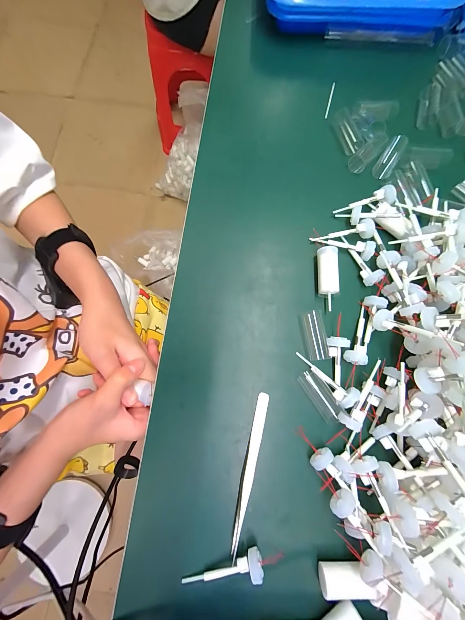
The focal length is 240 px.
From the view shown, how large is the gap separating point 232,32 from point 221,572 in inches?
25.06

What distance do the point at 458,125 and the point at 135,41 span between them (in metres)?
1.921

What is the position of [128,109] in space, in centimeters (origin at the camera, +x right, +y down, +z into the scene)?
(-55.6, -107.1, 126.4)

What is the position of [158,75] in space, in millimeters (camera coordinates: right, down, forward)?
(-284, -907, 913)

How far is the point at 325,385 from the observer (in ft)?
0.750

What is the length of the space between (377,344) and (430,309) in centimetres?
5.7

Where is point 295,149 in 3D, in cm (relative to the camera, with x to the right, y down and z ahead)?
(9.1, -23.4, 34.6)

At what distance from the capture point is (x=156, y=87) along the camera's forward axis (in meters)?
0.954

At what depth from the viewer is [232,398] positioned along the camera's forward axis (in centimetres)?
23.4

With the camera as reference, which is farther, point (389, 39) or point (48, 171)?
point (389, 39)

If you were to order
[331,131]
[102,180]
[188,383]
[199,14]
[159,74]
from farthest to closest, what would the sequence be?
1. [102,180]
2. [159,74]
3. [199,14]
4. [331,131]
5. [188,383]

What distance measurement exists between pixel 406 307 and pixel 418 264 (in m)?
0.058

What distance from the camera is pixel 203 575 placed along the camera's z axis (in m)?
0.196

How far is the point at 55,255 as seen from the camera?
0.880ft

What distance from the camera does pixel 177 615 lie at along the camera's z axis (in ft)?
0.614

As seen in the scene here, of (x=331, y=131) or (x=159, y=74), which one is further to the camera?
(x=159, y=74)

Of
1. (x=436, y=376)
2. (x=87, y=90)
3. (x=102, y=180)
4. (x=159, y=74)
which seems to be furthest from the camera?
(x=87, y=90)

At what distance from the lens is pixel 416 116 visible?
30.9 cm

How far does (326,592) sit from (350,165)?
16.60 inches

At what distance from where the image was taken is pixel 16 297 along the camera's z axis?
0.779 ft

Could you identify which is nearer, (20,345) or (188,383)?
(188,383)

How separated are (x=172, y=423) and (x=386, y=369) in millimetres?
217

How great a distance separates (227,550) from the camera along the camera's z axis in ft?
0.665
